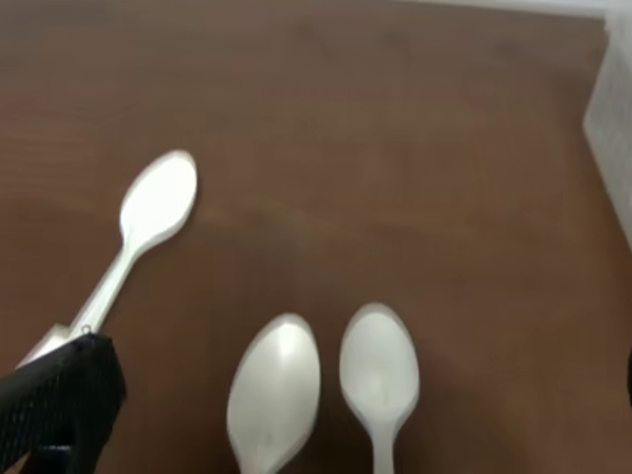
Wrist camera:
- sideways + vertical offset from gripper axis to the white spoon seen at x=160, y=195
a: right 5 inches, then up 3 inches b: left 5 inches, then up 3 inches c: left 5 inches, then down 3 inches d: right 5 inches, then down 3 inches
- c
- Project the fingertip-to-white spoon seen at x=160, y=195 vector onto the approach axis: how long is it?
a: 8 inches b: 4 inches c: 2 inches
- a
